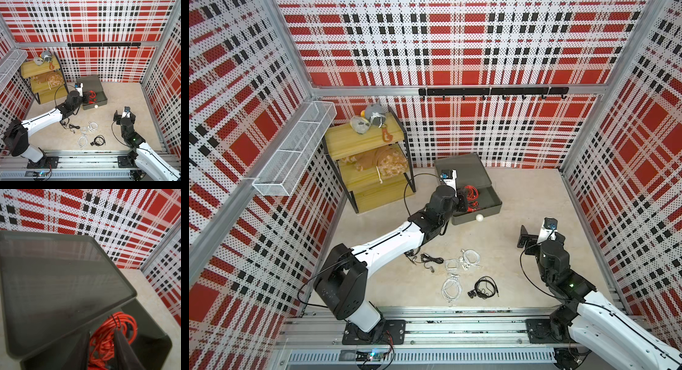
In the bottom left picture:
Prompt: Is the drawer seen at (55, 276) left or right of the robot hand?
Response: left

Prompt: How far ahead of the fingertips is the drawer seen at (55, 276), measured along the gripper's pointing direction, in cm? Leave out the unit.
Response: 8.6

